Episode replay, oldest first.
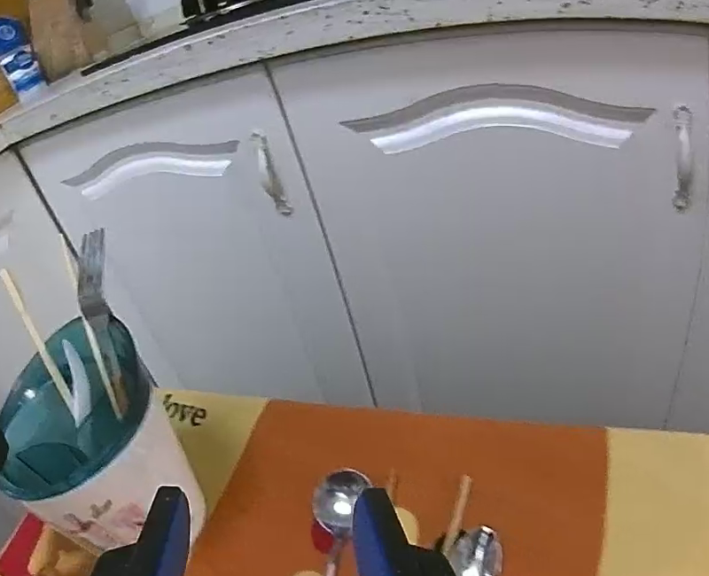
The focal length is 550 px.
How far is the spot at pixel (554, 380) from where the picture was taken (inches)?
Estimated at 27.0 inches.

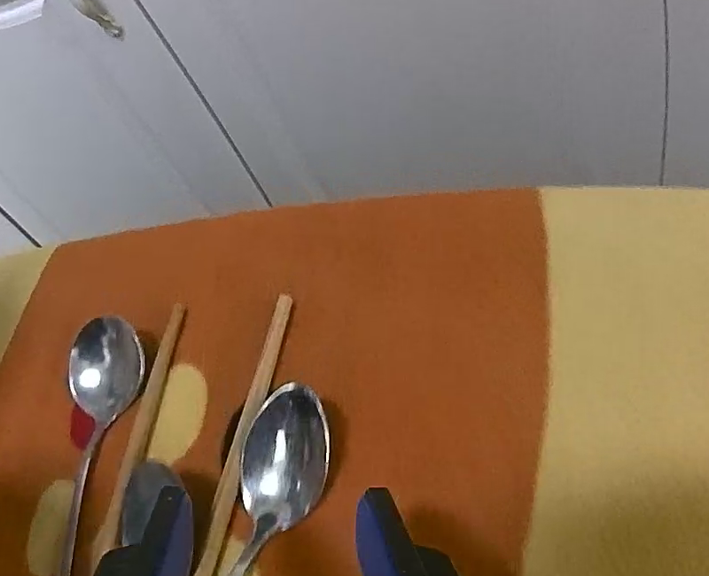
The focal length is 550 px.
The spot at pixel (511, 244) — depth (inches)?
I'd say 7.4 inches.

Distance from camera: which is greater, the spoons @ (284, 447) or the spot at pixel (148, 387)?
The spot at pixel (148, 387).

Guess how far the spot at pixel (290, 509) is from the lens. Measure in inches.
5.8 inches or so.

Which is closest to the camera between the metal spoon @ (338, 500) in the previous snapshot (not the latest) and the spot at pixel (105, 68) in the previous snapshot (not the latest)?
The metal spoon @ (338, 500) in the previous snapshot (not the latest) is nearer the lens.

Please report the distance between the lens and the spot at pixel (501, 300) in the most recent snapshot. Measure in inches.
It's 6.9 inches away.

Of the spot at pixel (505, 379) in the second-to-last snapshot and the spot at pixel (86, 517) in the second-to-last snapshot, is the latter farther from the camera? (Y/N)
N.

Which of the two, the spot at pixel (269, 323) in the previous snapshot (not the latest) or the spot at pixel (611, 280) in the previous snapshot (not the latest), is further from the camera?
Farther: the spot at pixel (269, 323) in the previous snapshot (not the latest)

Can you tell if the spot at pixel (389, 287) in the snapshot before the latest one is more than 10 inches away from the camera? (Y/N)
Y.

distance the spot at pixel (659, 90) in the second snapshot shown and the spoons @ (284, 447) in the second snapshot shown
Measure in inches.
About 17.8 inches.

